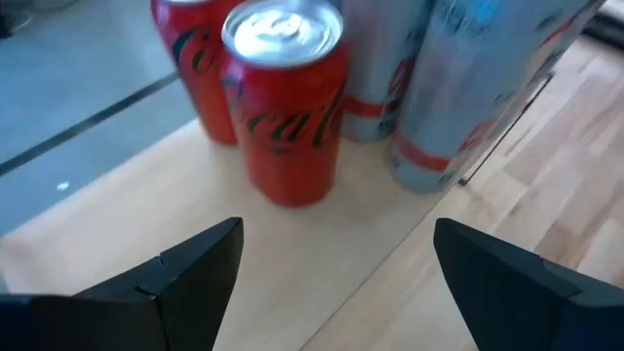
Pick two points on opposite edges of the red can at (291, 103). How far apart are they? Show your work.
True size ≈ 5.6 cm
Edge pixels: (229, 103), (340, 103)
Size in the image = 340 - 229 = 111 px
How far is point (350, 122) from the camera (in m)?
0.247
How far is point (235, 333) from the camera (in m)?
0.189
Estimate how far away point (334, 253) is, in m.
0.215
